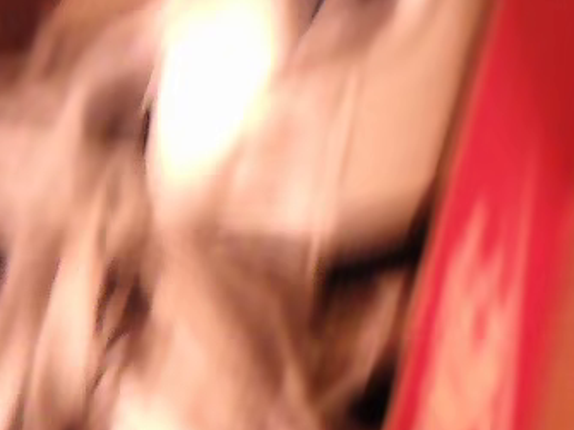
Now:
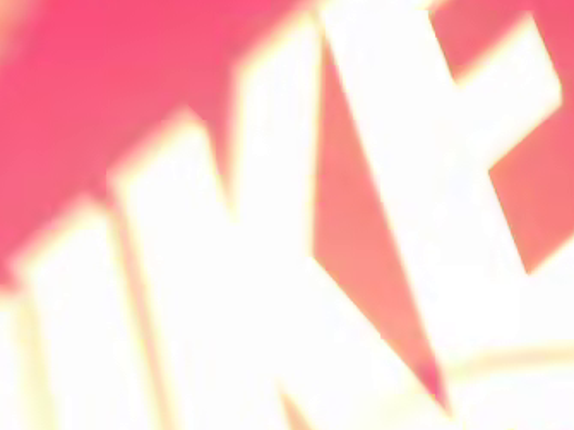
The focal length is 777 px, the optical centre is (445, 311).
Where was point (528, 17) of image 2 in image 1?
out of view
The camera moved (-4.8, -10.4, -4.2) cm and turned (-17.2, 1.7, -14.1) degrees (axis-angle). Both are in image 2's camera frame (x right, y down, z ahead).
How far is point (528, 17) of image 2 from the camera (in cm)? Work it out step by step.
Match in image 1: out of view, so can't triangulate
Depth by eye ≈ 18.2 cm
